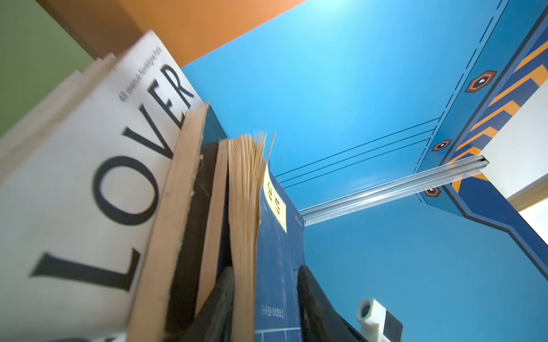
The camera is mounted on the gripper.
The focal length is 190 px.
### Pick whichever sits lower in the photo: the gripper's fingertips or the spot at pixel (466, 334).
the spot at pixel (466, 334)

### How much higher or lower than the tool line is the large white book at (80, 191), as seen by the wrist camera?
up: 4.6 centimeters

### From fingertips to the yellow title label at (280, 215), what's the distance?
9.1 centimeters

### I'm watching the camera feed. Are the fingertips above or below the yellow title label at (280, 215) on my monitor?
below

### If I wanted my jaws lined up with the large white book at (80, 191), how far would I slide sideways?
left: 7.2 centimeters

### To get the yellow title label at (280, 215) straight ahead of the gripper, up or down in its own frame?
down

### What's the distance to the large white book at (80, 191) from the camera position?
7.5 centimeters

